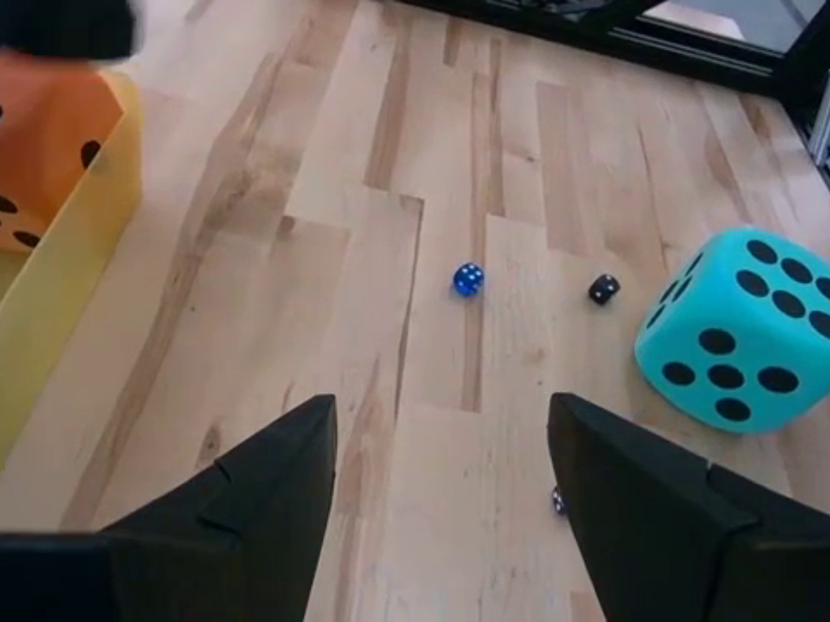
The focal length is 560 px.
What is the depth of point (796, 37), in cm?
57.6
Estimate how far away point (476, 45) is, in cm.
52.7
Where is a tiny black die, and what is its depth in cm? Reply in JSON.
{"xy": [602, 289], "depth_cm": 35.2}
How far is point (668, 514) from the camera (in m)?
0.068
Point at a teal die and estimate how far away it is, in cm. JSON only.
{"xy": [747, 323], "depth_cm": 26.5}
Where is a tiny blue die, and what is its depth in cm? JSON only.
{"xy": [469, 279], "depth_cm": 33.4}
